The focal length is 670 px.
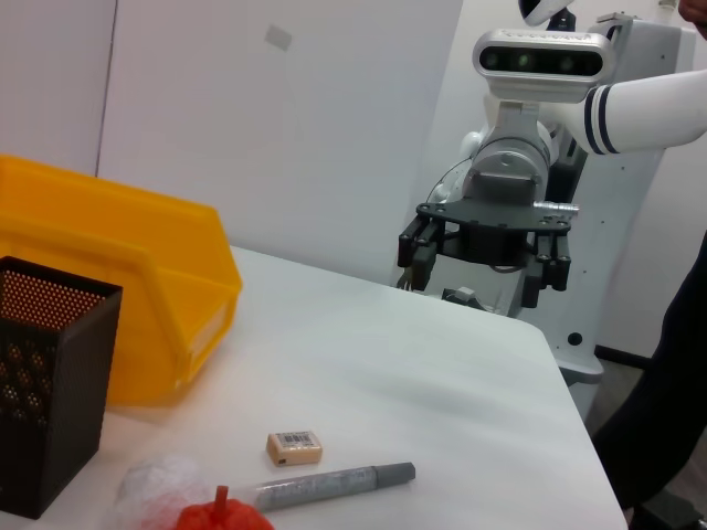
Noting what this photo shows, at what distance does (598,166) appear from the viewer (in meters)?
1.995

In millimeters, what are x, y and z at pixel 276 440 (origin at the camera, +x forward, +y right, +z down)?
(448, -46, 115)

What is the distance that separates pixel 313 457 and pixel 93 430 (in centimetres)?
14.1

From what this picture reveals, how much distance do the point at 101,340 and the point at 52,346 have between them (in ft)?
0.169

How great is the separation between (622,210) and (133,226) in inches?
70.11

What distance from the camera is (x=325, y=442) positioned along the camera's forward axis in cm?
48.3

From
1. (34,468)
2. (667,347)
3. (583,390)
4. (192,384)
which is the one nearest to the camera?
(34,468)

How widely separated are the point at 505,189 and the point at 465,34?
223.6cm

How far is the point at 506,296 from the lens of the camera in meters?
2.341

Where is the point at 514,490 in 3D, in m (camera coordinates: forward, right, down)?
(0.481, 0.119, 0.159)

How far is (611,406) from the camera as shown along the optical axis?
257.0 centimetres

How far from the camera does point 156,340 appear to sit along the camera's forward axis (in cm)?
44.2

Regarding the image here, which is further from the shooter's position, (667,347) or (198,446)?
(667,347)

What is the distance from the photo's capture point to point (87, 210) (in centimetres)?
55.0

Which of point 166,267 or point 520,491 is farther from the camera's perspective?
point 166,267

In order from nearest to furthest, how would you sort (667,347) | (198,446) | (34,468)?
(34,468)
(198,446)
(667,347)

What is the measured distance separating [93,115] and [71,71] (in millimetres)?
81

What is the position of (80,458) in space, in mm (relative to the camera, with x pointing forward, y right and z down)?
(391, -153, 110)

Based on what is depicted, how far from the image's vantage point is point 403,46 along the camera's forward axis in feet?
2.636

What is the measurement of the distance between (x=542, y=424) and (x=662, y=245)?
8.497 ft

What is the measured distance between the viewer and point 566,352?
2144 mm

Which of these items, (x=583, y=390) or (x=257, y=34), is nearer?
(x=257, y=34)

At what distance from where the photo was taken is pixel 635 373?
2.963 meters
